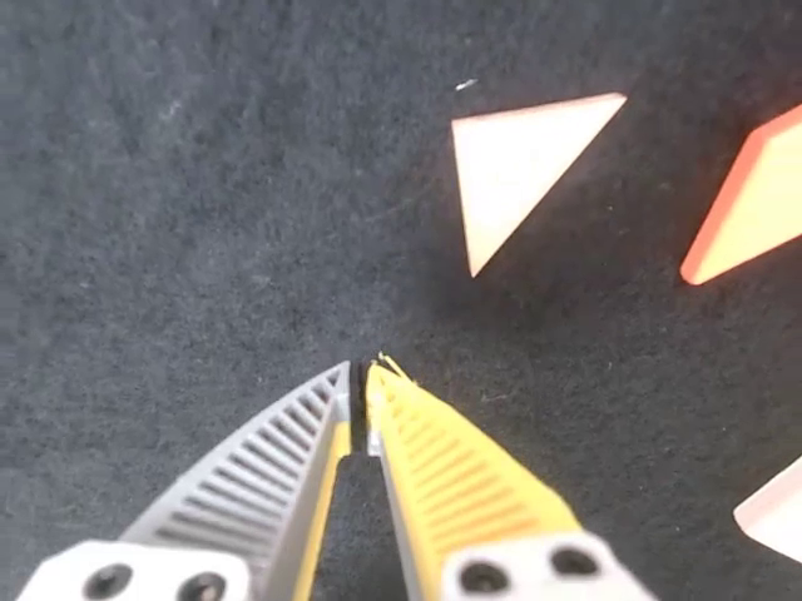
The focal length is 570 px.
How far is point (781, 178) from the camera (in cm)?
12.1
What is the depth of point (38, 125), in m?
0.12
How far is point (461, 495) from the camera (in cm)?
9.1
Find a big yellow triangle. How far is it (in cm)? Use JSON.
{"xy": [514, 153], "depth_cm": 11.9}
